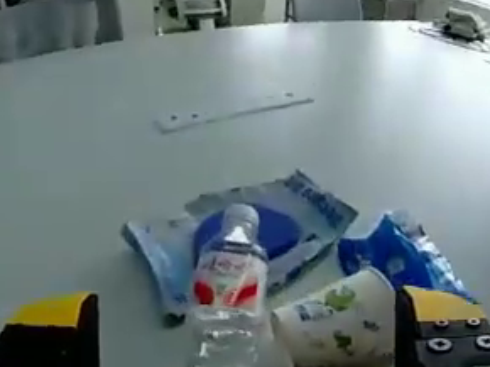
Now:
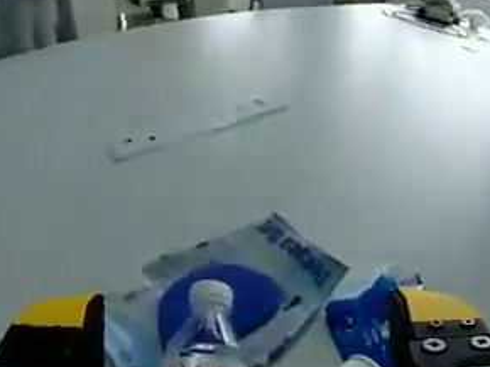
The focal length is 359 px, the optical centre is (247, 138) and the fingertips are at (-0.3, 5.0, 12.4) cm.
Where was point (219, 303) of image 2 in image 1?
[247, 221]
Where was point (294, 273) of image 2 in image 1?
[312, 216]
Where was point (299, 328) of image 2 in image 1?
[314, 256]
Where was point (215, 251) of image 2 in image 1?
[246, 195]
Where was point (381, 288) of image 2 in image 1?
[386, 229]
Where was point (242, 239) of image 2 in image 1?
[270, 189]
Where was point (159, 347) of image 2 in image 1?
[192, 266]
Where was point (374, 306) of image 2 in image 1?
[381, 246]
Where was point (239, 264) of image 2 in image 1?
[265, 206]
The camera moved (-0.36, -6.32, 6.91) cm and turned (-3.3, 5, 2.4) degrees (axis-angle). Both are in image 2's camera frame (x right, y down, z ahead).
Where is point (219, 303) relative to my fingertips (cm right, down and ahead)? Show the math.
Same point in image 1: (247, 221)
Lens distortion: too large to triangulate
Depth ≈ 23.6 cm
Right of the camera ≈ -1.9 cm
Down from the camera ≈ 11.8 cm
Offset = (right, down, depth) - fingertips = (-1.9, 11.8, 23.6) - (-0.3, 5.0, 12.4) = (-1.6, 6.8, 11.2) cm
Between the fingers? no
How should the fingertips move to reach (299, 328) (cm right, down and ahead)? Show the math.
Same point in image 1: (314, 256)
Lens distortion: too large to triangulate
Depth ≈ 26.0 cm
Right of the camera ≈ 4.3 cm
Down from the camera ≈ 15.5 cm
Offset = (right, down, depth) - fingertips = (4.3, 15.5, 26.0) - (-0.3, 5.0, 12.4) = (4.6, 10.5, 13.6) cm
Between the fingers? no
